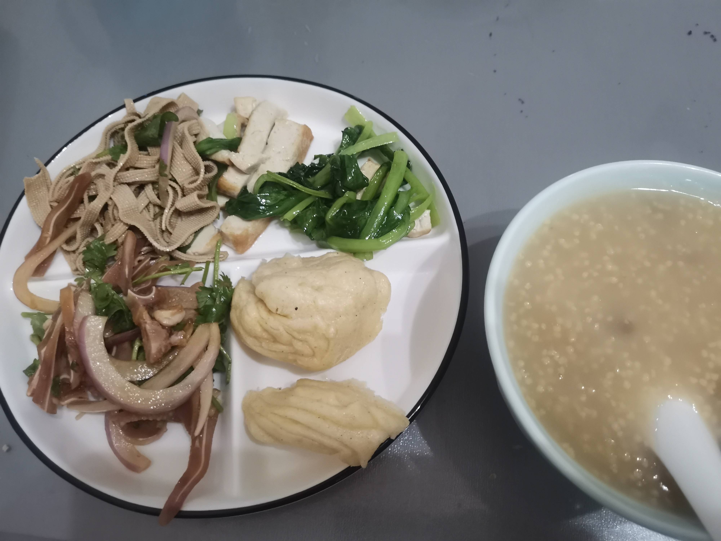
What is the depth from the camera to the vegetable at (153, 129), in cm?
30.1
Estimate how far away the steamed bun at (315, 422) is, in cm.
24.5
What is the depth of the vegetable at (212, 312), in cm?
26.8
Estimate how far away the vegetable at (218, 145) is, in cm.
30.9
